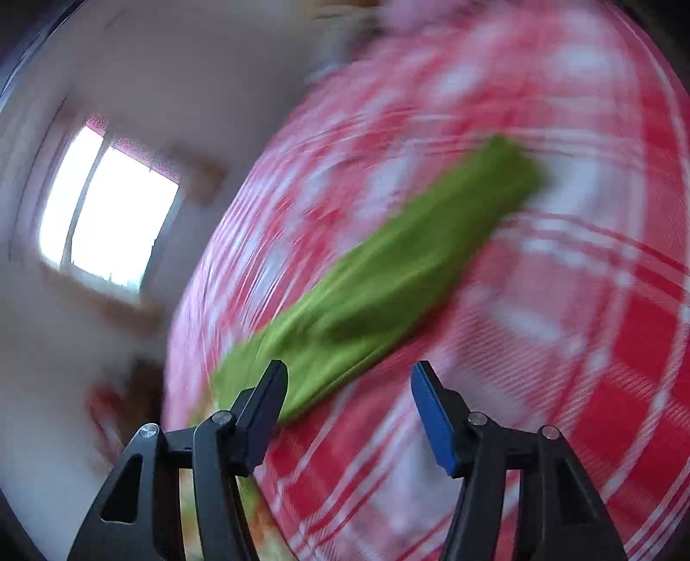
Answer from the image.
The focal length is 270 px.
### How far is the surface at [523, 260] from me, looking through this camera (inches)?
5 inches

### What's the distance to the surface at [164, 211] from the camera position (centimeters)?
173 centimeters

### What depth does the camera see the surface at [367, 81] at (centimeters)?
45 centimeters

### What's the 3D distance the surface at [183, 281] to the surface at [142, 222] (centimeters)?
65 centimeters

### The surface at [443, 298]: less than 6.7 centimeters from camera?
No

